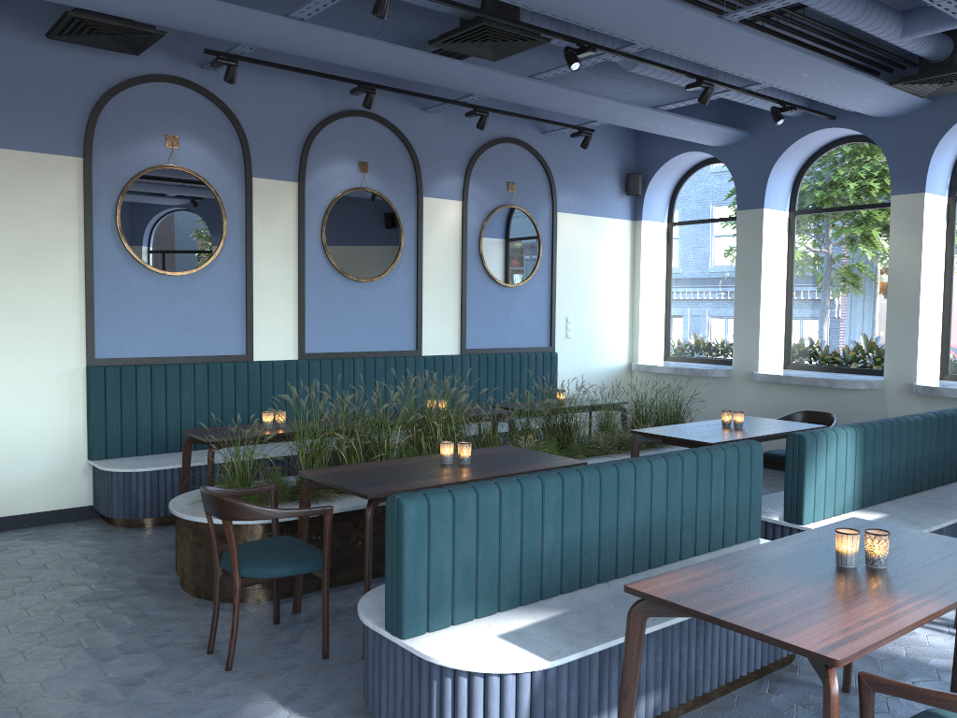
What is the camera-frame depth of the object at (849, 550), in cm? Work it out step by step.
Opposite edges: (848, 528), (846, 568)
Physical size across the line of sight ≈ 13.6 cm
Size in the image = √((848 - 846)² + (568 - 528)²) = 40 px
Focal length ≈ 830 px
Depth = focal length × physical size / size in the image = 830 × 13.6 / 40 = 282.2 cm
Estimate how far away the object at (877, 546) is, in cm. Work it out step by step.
Opposite edges: (877, 528), (876, 568)
Physical size across the line of sight ≈ 13.5 cm
Size in the image = √((877 - 876)² + (568 - 528)²) = 40 px
Depth = focal length × physical size / size in the image = 830 × 13.5 / 40 = 280.1 cm
